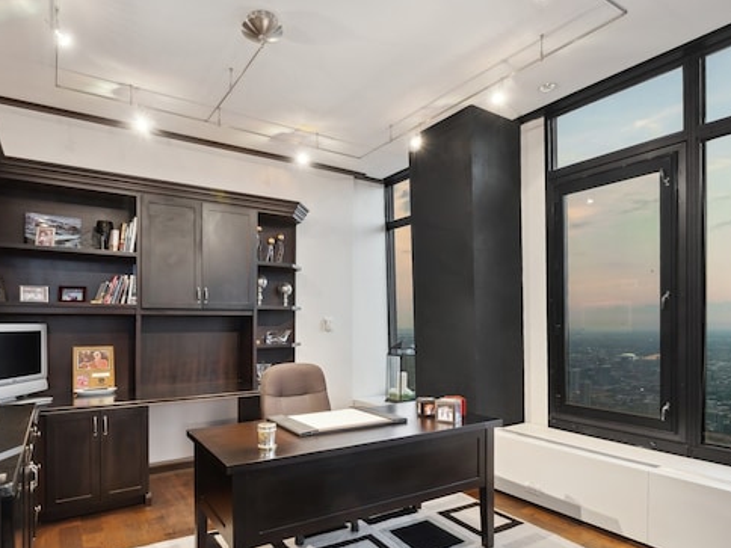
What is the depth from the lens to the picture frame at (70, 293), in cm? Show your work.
Edges: (58, 294), (87, 294)
Real span across the view ≈ 22.6 cm
Span in the image = 87 - 58 = 29 px
Focal length ≈ 460 px
Distance = focal length * real span / span in the image = 460 * 22.6 / 29 = 358.5 cm
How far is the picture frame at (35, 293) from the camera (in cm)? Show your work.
Edges: (19, 294), (49, 294)
Real span across the view ≈ 22.6 cm
Span in the image = 49 - 19 = 30 px
Distance = focal length * real span / span in the image = 460 * 22.6 / 30 = 346.5 cm
